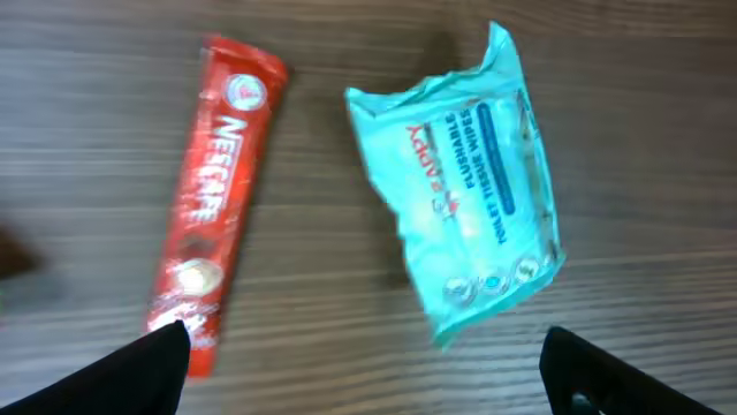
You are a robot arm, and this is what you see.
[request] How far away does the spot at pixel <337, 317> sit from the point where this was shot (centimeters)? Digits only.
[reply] 19.0
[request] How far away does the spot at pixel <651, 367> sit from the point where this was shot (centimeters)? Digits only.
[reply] 23.1
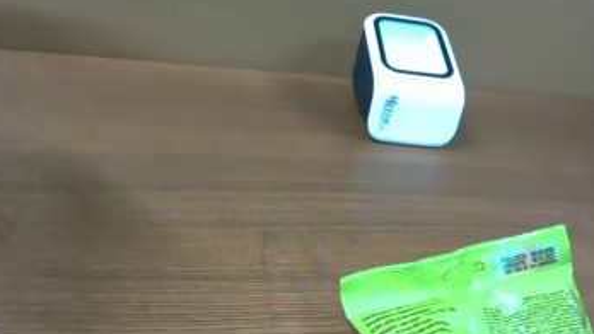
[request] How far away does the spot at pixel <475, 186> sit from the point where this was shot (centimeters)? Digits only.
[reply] 50.0
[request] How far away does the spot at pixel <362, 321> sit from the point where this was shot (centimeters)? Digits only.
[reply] 31.5
